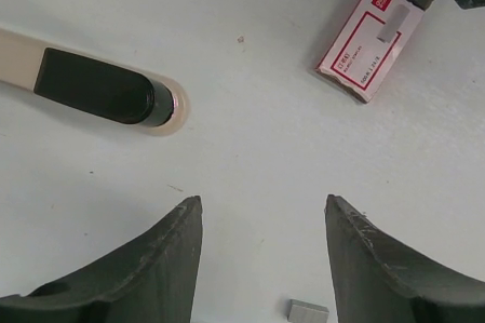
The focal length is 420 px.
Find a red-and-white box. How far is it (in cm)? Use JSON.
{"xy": [382, 22], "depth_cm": 25.9}
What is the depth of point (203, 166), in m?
0.276
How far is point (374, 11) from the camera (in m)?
0.258
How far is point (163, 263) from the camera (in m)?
0.096
